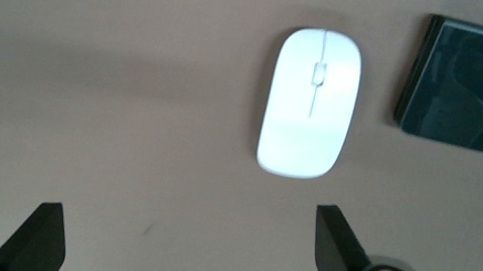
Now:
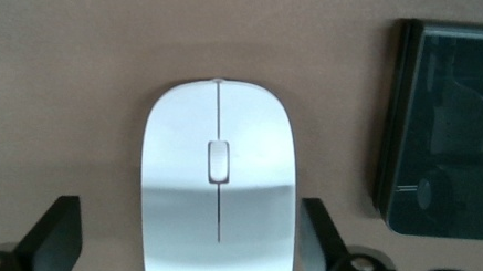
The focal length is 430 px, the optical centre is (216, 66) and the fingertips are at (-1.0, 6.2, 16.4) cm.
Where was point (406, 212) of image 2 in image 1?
[412, 123]
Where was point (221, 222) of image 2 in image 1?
[314, 105]
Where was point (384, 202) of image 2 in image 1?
[400, 116]
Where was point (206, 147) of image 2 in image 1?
[313, 65]
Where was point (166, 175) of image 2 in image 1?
[288, 75]
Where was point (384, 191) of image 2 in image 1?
[401, 110]
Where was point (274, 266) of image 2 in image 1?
[335, 135]
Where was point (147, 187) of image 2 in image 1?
[276, 80]
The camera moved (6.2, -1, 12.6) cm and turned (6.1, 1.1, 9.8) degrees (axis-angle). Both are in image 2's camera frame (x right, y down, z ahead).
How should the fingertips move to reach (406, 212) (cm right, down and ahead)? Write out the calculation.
Match in image 1: (412, 123)
Lens distortion: small
Corrected for the turn = (412, 123) rotated by (-6.1, -1.1, -9.8) degrees = (416, 135)
Disparity in y = 135 - 212 = -77 px
Pixels from centre = 135 - 66 = 69 px
Depth = (focal length * move down - pixels from centre * move ahead) / disparity = (430 * (-1) - 69 * 12.6) / (-77) = (-430 - 869.4) / (-77) = -1299.4 / (-77) = 16.9 cm
Right of the camera = (x - centre x) * depth / focal length = (406 - 216) * 16.9 / 430 = 7.5 cm
Down from the camera = (y - centre y) * depth / focal length = (212 - 66) * 16.9 / 430 = 5.7 cm
From the fingertips = (right, down, depth) - fingertips = (7.5, 5.7, 16.9) - (-1.0, 6.2, 16.4) = (8.5, -0.5, 0.5) cm
Is that point where the fingertips would close? no
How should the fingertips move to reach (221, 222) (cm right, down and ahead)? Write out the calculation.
Match in image 1: (314, 105)
Lens distortion: small
Corrected for the turn = (314, 105) rotated by (-6.1, -1.1, -9.8) degrees = (316, 134)
Disparity in x = 316 - 221 = 95 px
Pixels from centre = 316 - 216 = 100 px
Depth = (focal length * move right - pixels from centre * move ahead) / disparity = (430 * 6.2 - 100 * 12.6) / 95 = (2666 - 1260) / 95 = 1406 / 95 = 14.8 cm
Right of the camera = (x - centre x) * depth / focal length = (221 - 216) * 14.8 / 430 = 0.2 cm
Down from the camera = (y - centre y) * depth / focal length = (222 - 66) * 14.8 / 430 = 5.4 cm
From the fingertips = (right, down, depth) - fingertips = (0.2, 5.4, 14.8) - (-1.0, 6.2, 16.4) = (1.2, -0.8, -1.6) cm
Is that point where the fingertips would close? yes
